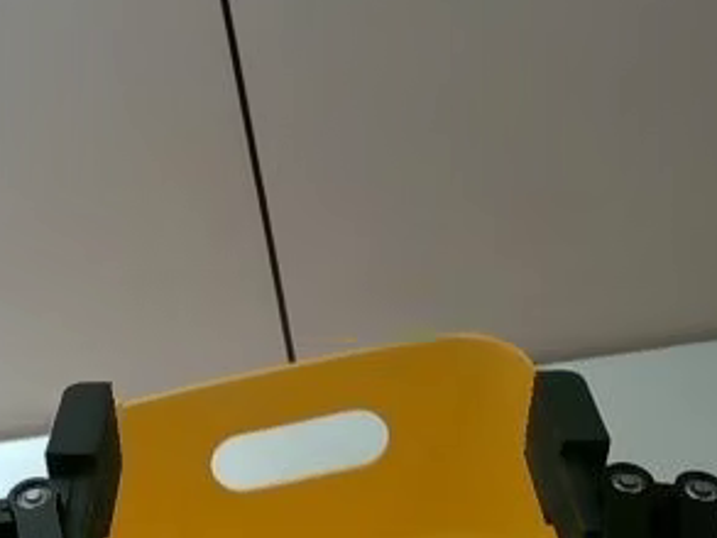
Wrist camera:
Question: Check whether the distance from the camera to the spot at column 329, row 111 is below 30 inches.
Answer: Yep

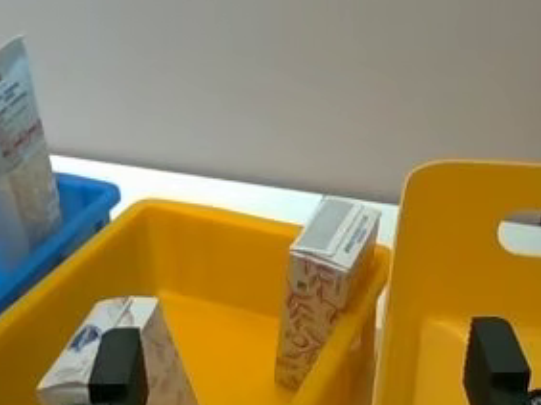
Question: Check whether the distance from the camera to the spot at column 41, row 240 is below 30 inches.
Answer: Yep

